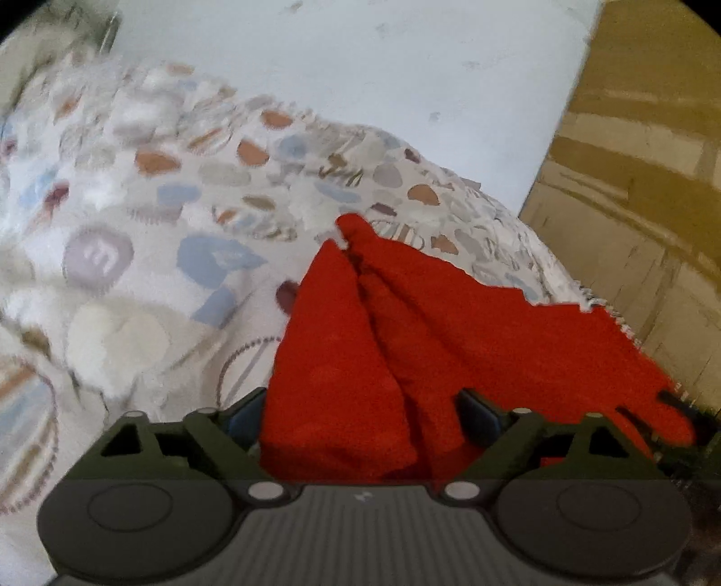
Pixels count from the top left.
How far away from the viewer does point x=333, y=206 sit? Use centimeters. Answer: About 40.4 cm from the camera.
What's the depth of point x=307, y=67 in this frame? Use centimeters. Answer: 112.7 cm.
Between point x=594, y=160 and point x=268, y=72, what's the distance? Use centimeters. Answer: My estimate is 143.1 cm.
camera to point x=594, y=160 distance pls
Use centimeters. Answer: About 105.0 cm.
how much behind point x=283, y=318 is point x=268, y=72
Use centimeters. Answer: It's 92.2 cm deeper.
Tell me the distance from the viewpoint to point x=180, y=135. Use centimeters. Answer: Looks like 35.1 cm.
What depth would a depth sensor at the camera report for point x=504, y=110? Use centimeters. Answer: Its depth is about 126.5 cm.
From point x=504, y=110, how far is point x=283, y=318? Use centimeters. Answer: Estimated: 159.9 cm.
